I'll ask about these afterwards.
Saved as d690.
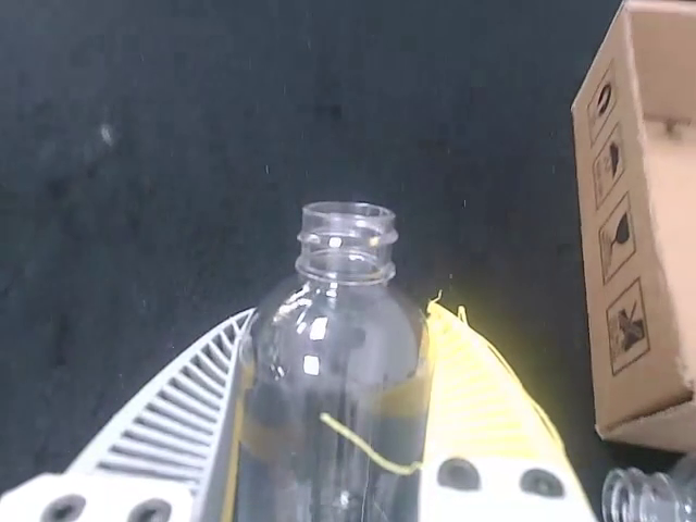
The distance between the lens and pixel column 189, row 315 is 20 centimeters.
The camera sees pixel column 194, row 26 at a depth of 30 centimeters.
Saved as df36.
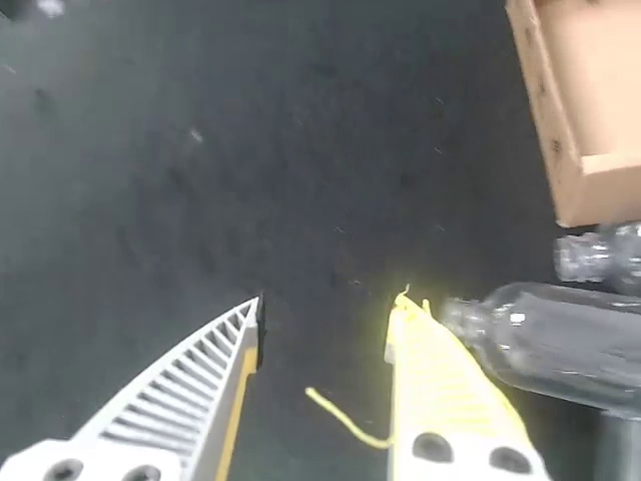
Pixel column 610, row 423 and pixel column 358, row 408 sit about 10 centimeters from each other.
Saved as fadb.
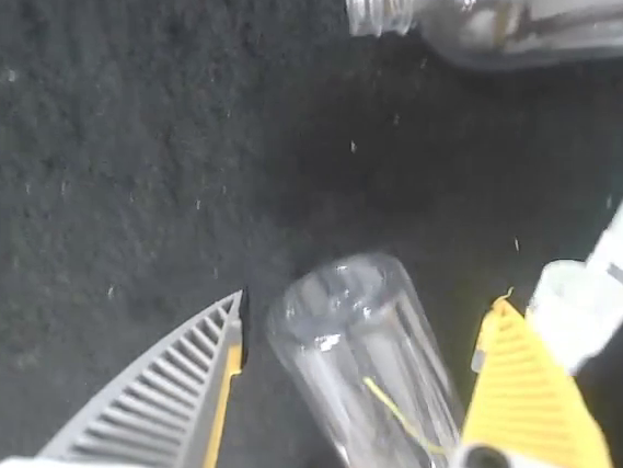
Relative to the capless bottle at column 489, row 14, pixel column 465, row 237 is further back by 2 centimeters.
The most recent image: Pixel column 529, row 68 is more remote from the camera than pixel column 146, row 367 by 4 centimeters.
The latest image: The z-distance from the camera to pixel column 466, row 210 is 15 centimeters.
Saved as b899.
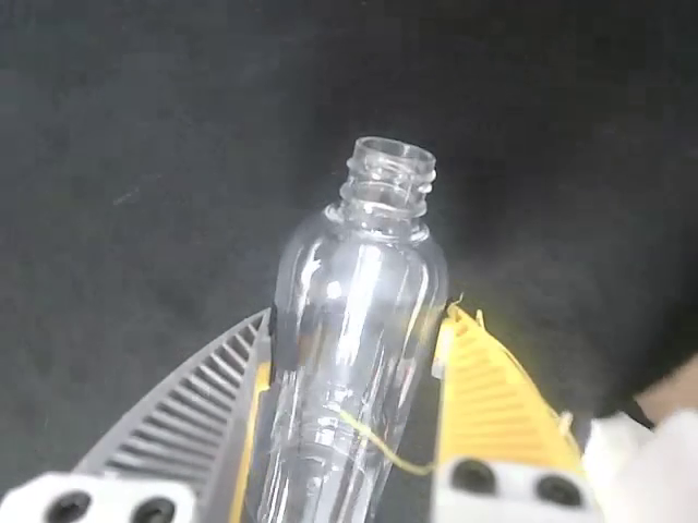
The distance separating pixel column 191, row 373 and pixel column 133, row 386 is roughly 10 centimeters.
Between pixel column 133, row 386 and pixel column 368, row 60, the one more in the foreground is pixel column 368, row 60.
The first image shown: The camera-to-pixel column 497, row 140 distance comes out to 24 centimeters.
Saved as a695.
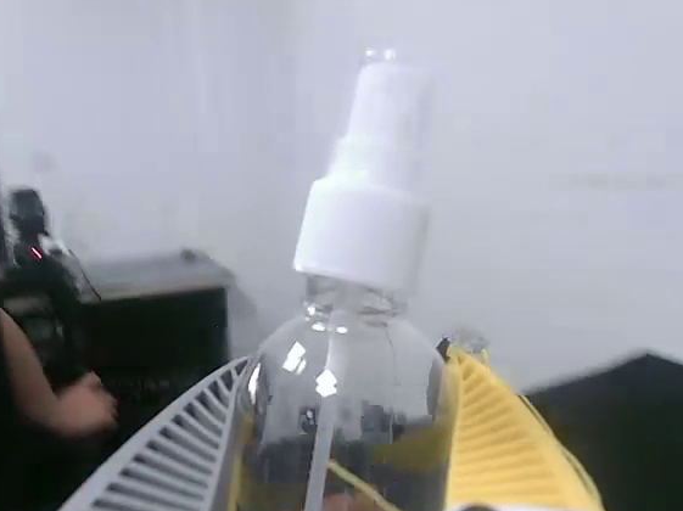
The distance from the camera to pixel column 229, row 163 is 204 centimeters.
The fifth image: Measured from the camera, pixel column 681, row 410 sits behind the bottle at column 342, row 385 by 46 centimeters.
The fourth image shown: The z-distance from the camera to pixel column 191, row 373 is 10 centimeters.
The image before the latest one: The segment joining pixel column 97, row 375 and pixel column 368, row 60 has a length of 15 centimeters.
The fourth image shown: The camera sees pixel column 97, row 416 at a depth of 19 centimeters.
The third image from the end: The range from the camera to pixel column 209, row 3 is 14 centimeters.
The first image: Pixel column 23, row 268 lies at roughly 21 centimeters from the camera.
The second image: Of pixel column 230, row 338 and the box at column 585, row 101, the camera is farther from the box at column 585, row 101.
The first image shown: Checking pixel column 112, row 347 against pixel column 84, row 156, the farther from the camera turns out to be pixel column 84, row 156.
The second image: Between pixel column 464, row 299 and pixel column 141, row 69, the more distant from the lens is pixel column 141, row 69.
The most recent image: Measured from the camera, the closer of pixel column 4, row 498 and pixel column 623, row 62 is pixel column 4, row 498.
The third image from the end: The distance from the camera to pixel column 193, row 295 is 16 centimeters.
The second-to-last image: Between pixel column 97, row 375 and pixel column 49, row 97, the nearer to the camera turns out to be pixel column 49, row 97.
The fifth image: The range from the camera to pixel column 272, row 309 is 189 centimeters.
